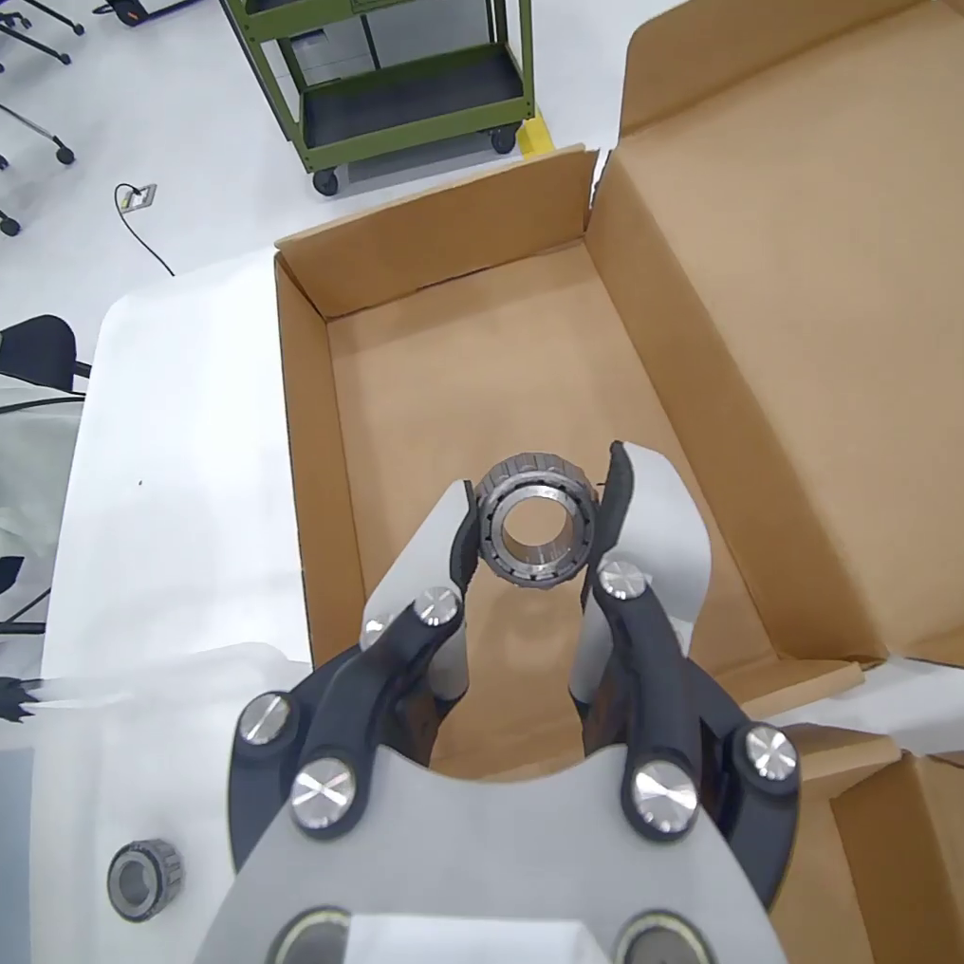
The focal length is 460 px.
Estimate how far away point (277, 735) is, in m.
0.068
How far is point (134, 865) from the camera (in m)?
0.211
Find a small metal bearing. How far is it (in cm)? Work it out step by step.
Location: (527, 474)
Edges: (536, 453), (536, 587)
Size in the image = 587 - 453 = 134 px
Physical size ≈ 3.9 cm
Depth = focal length * physical size / size in the image = 460 * 3.9 / 134 = 13.4 cm
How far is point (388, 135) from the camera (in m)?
1.142
